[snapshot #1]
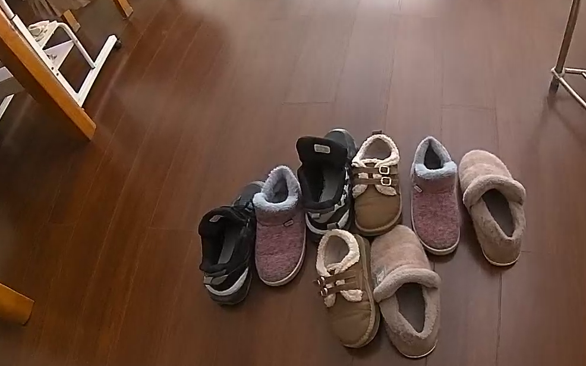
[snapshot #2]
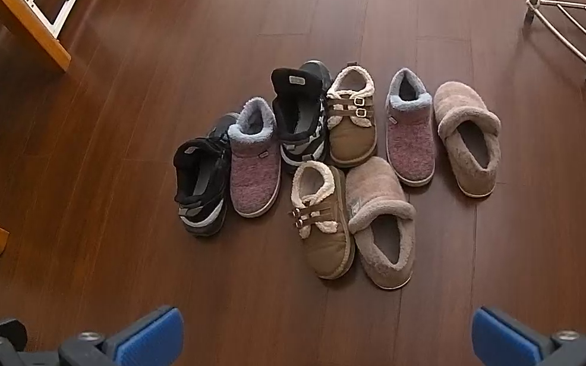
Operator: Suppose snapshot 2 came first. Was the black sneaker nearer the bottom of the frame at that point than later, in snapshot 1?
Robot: No
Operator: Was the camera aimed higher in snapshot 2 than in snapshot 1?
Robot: No
